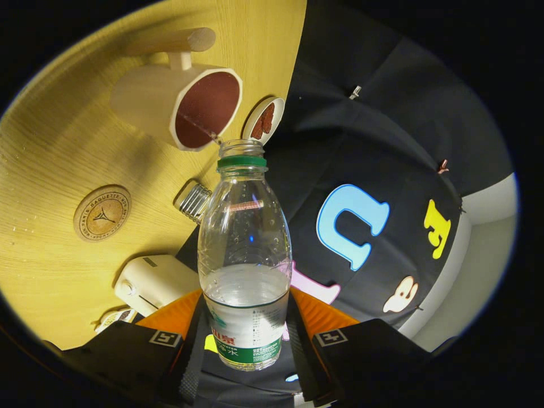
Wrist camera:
From this vantage point, how far off is the round cork coaster at pixel (102, 212) in millimetres? Reply in plain English. I'd estimate 176 mm.
is the spot at (288, 177) further away than 1000 mm from cam
(yes/no) no
How much is the distance from the spot at (288, 177) to the small ribbed cap at pixel (193, 202) in millimetres? Reply in plain English. It's about 410 mm.
Given 150 mm, is the bottle at pixel (244, 255) nearer the camera than that? (yes/no) yes
I'd like the distance from the camera to the spot at (158, 175). Answer in millimetres. Reply in plain English. The depth is 272 mm.
Need depth of the small ribbed cap at pixel (193, 202) from the camera. Answer in millimetres. Reply in plain English. It's 364 mm away.
Tell me how far into the scene the spot at (376, 326) sits, measured from the camera. Answer in millimetres. Reply in plain English. About 64 mm.
Does the spot at (273, 183) or the spot at (245, 117) sit farther from the camera? Reply in plain English. The spot at (273, 183) is farther.
